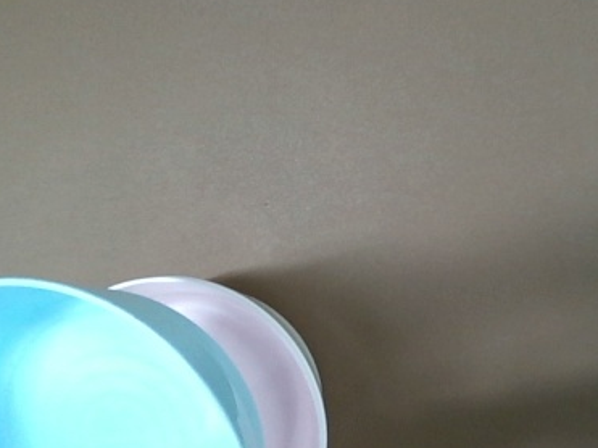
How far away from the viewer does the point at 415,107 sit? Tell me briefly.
About 25.9 cm.
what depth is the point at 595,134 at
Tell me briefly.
24.2 cm.
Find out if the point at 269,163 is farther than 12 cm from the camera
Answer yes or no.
yes
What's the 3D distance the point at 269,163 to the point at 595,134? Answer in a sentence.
I'd say 13.0 cm.
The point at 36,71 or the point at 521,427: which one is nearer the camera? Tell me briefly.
The point at 521,427, by the look of it.
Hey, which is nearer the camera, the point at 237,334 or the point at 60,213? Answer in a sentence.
It looks like the point at 237,334 is nearer.
